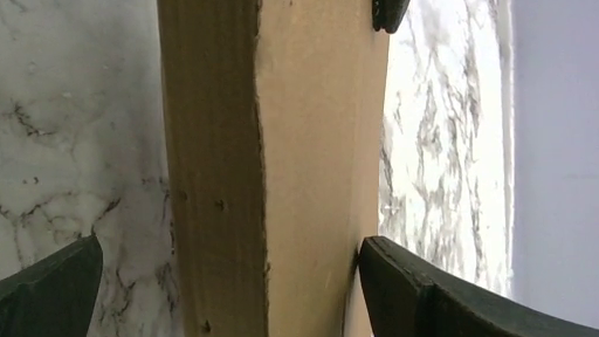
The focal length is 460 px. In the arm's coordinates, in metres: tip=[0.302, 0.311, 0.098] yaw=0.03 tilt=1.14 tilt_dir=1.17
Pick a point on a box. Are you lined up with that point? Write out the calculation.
Box: pixel (269, 295)
Spot straight below the gripper: (112, 240)
Error right in the image ≈ -0.032 m, ignoring height (the point only appears right of the landing spot because of the viewpoint)
Error up in the image ≈ -0.008 m
Image right, in the arm's axes = (cos(yaw), sin(yaw)) = (cos(0.03), sin(0.03)) = (1.000, 0.030)
Image up, in the arm's axes = (-sin(yaw), cos(yaw)) = (-0.030, 1.000)
Move = error right · image right + error up · image up = -0.032 · (1.000, 0.030) + (-0.008) · (-0.030, 1.000) = (-0.032, -0.009) m
Goal = tip + move = (0.302, 0.311) + (-0.032, -0.009) = (0.270, 0.302) m
Length of the move = √((-0.032)² + (-0.009)²) = 0.033 m
Lined up (within 0.02 m)? 0.033 ≥ 0.02, so no
